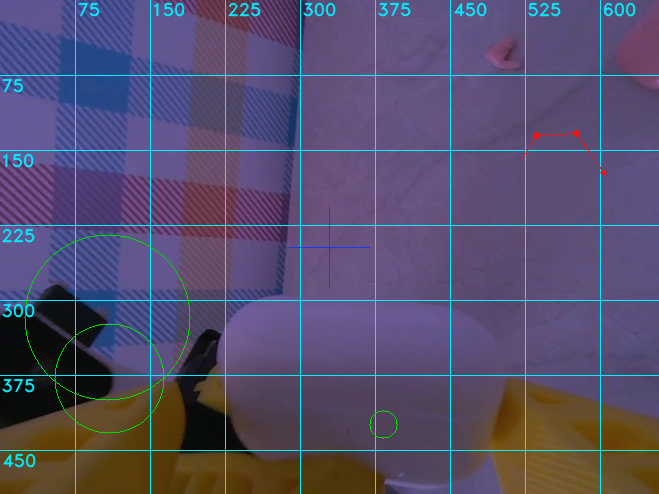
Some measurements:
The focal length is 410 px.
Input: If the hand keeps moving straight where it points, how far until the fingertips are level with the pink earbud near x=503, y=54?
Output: The pink earbud near x=503, y=54: 0.300 metres.
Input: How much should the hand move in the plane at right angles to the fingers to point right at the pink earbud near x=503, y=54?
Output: You'd go 0.144 metres to the right and 0.070 metres up.
